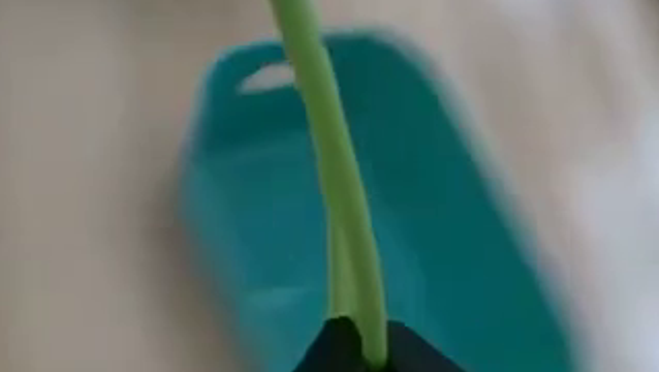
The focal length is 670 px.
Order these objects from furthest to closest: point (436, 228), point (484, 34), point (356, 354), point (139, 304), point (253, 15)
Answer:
point (484, 34), point (253, 15), point (436, 228), point (139, 304), point (356, 354)

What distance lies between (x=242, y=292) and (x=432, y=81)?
0.360 feet

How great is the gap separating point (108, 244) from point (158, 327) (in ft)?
0.11

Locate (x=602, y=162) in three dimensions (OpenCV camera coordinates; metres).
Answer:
(0.157, -0.013, 0.391)

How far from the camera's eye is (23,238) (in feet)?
0.71

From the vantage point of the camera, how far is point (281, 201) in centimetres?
27.0

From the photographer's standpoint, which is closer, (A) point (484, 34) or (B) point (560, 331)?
(B) point (560, 331)

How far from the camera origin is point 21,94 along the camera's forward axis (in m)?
0.24

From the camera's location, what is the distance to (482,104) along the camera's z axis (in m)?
0.36

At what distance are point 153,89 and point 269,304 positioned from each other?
0.320 feet

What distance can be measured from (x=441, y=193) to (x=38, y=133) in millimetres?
155

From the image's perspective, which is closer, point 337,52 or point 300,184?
point 337,52

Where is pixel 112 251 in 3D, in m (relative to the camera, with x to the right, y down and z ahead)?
(-0.076, 0.023, 0.228)

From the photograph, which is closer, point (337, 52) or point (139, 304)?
point (139, 304)

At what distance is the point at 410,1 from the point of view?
372 mm

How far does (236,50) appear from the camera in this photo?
0.717 ft

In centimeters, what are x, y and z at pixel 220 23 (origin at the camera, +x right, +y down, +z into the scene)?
(-4.9, -7.1, 29.9)

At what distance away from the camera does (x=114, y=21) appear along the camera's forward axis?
272mm

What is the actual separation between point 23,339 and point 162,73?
0.395ft

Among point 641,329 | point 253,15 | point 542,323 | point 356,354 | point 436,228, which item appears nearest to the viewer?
point 356,354

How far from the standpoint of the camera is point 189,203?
0.818 ft

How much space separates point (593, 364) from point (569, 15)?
0.23 m

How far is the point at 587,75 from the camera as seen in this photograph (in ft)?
1.39
